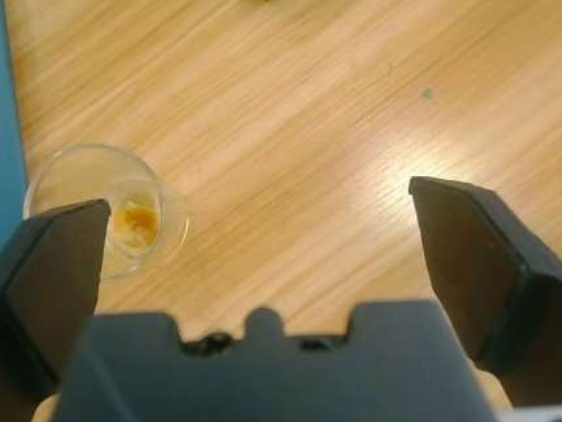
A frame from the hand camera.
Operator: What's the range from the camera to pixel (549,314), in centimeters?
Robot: 7.5
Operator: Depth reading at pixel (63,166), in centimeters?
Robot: 20.4
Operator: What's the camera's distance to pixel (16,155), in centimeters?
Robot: 27.3
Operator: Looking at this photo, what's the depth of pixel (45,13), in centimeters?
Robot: 28.2
